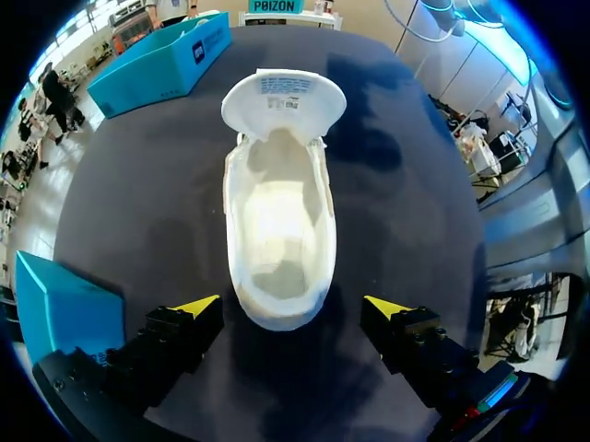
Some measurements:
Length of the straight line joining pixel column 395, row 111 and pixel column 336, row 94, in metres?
Approximately 0.354 m
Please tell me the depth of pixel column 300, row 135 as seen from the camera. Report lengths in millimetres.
Approximately 169 mm
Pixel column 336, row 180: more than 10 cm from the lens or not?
Yes
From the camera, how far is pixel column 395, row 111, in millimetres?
Approximately 332 mm
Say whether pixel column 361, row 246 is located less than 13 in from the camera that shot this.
Yes
